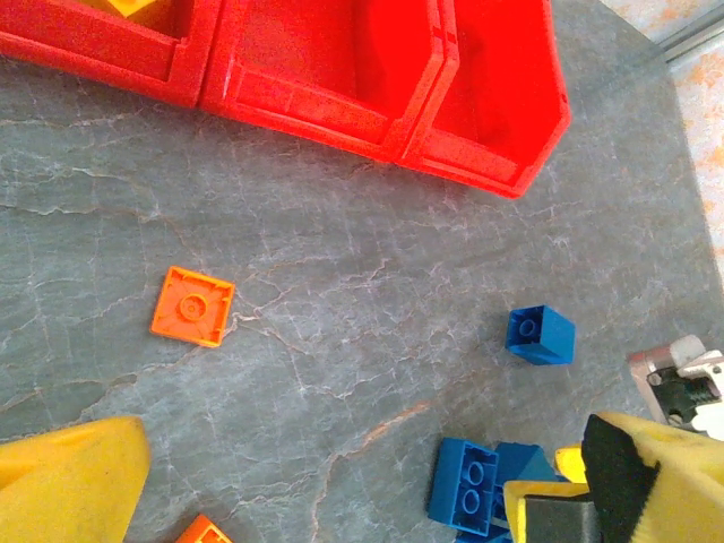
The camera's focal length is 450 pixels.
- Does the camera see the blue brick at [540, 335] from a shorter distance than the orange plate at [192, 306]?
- no
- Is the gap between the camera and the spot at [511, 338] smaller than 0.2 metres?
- no
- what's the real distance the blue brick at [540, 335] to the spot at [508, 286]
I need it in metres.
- It comes to 0.053 metres.
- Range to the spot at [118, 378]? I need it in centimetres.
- About 19.8 centimetres from the camera.
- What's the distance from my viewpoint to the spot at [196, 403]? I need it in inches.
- Estimated at 8.4 inches.
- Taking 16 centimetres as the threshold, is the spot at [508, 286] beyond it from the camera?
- yes
